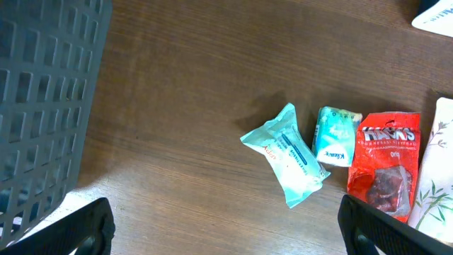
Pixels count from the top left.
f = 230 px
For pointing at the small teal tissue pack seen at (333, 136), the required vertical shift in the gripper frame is down.
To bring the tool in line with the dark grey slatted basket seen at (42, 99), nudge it left.
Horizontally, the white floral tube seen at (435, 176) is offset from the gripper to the right.
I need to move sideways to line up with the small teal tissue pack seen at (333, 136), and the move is 14.3 cm to the right.
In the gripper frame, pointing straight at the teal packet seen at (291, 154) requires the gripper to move down.
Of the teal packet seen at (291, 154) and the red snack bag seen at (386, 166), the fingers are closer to the teal packet.
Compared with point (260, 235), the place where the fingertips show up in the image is higher.
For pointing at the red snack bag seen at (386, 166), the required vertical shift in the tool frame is down.
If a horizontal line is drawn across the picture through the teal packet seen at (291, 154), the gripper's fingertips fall below it.
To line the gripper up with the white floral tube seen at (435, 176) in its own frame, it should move 29.1 cm to the right and 12.8 cm down.
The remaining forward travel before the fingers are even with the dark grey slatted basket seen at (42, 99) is 14.4 cm.
